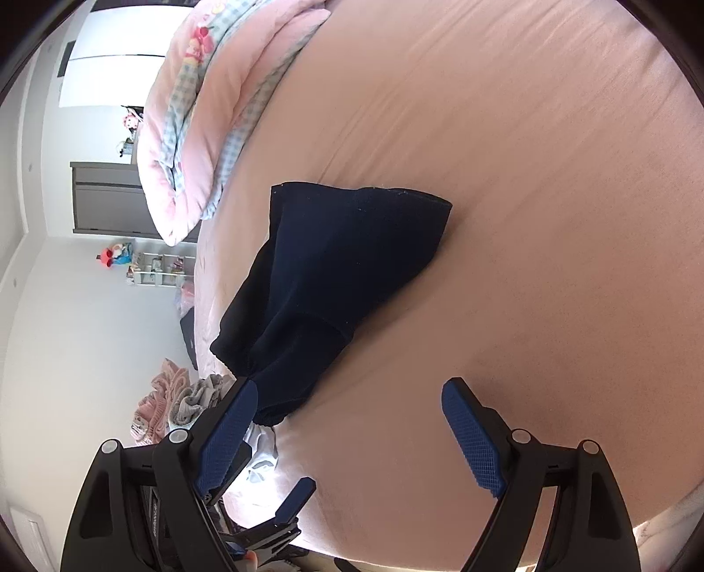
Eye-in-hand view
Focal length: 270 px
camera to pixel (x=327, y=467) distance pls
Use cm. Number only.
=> 20.9
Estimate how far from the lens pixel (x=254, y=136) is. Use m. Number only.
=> 0.578
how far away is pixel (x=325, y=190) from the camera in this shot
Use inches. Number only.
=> 8.1
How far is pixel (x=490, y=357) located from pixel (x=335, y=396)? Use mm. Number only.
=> 131
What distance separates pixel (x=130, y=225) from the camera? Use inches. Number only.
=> 82.1
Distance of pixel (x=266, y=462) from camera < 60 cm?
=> yes
